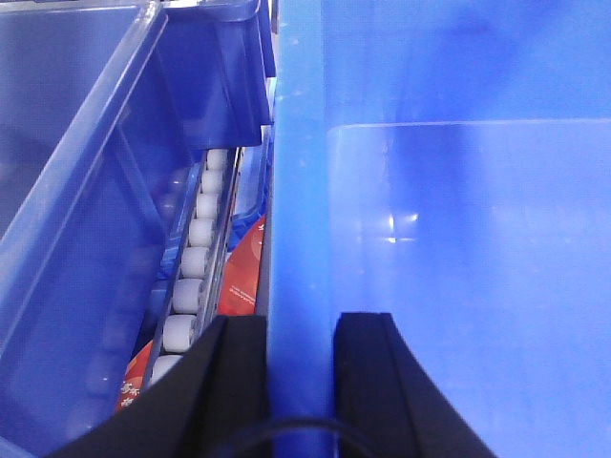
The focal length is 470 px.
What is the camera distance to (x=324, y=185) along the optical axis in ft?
0.507

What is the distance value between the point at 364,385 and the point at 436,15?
0.799 feet

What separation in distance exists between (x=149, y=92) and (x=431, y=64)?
221 millimetres

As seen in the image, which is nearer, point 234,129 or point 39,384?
point 39,384

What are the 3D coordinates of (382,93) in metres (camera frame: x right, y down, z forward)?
(0.060, -0.078, 0.319)

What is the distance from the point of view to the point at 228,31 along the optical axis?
39.8cm

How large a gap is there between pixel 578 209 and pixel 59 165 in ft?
1.015

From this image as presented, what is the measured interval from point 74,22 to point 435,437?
426 mm

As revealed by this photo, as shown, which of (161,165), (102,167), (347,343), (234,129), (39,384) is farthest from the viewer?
(234,129)

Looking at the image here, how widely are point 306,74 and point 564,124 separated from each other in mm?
238

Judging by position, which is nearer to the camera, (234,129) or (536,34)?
(536,34)

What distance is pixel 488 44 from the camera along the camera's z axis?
286 mm

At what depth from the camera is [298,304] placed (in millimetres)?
116

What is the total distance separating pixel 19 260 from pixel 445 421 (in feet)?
0.629

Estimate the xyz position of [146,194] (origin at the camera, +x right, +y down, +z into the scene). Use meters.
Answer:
(-0.116, -0.012, 0.370)

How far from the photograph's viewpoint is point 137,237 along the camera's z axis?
0.363 m

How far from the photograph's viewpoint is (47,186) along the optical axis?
8.93 inches

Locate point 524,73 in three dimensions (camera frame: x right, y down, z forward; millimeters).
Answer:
(147, -87, 303)

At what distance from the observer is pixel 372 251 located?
29.7 cm

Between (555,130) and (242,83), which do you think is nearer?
(555,130)

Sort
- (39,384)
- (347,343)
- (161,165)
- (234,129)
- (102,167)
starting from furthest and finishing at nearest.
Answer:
(234,129) → (161,165) → (102,167) → (39,384) → (347,343)

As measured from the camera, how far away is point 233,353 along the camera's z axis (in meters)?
0.096

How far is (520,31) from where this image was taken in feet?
0.919
